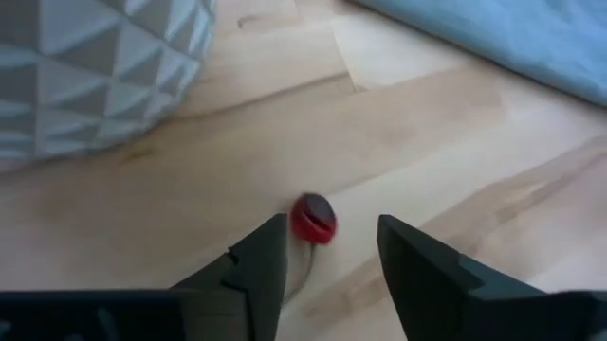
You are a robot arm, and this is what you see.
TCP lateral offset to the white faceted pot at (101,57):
56 mm left
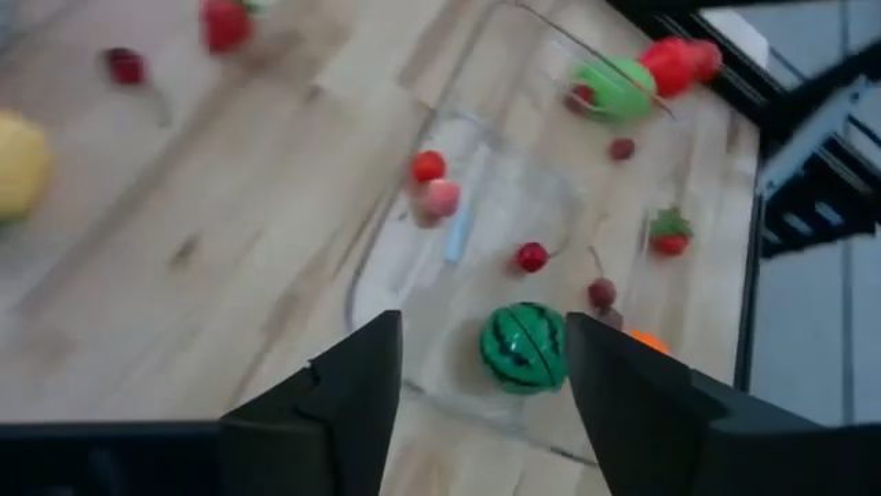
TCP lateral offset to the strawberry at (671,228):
196 mm right
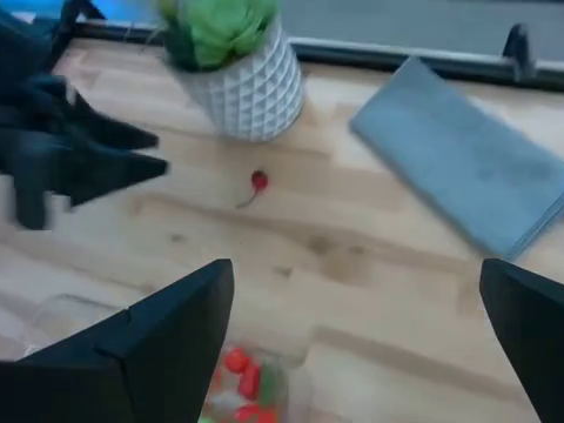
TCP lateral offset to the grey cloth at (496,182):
160 mm right
